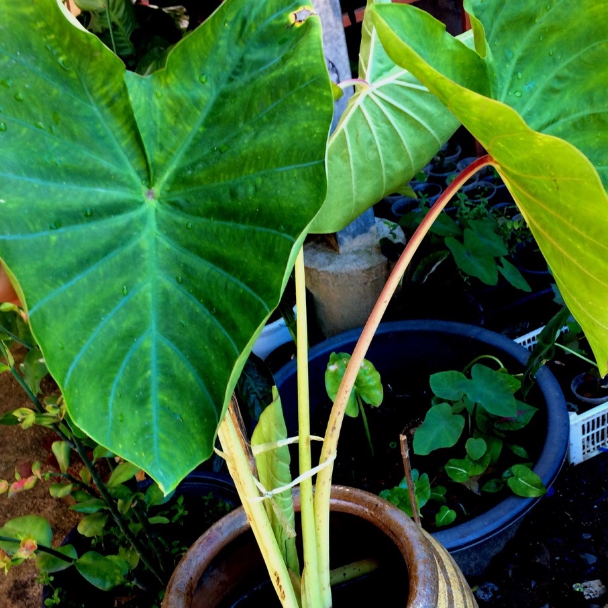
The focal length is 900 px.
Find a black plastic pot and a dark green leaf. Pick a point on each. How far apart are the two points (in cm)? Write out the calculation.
Black plastic pot: pixel (417, 365), depth ≈ 189.3 cm
Dark green leaf: pixel (474, 258), depth ≈ 180.2 cm
Difference across the image ≈ 24.3 cm
Depth difference = 189.3 - 180.2 = 9.1 cm
Total distance = sqrt(difference across the image^2 + depth difference^2) = sqrt(24.3^2 + 9.1^2) = 25.9 cm
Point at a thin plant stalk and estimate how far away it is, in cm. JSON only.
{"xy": [358, 360], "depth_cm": 114.3}
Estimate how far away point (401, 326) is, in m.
1.856
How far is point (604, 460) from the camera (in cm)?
180.4
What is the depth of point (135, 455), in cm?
101.9
